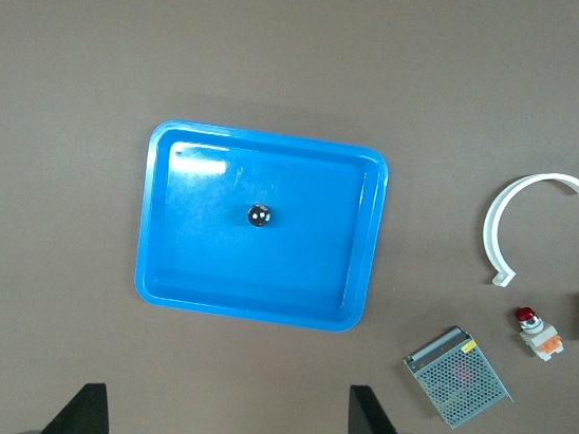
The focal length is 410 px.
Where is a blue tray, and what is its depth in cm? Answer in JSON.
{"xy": [296, 269], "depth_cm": 61.5}
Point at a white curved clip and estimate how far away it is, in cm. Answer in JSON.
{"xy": [490, 227], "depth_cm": 58.5}
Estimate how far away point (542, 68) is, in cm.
57.0
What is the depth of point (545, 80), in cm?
57.3
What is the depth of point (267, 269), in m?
0.616
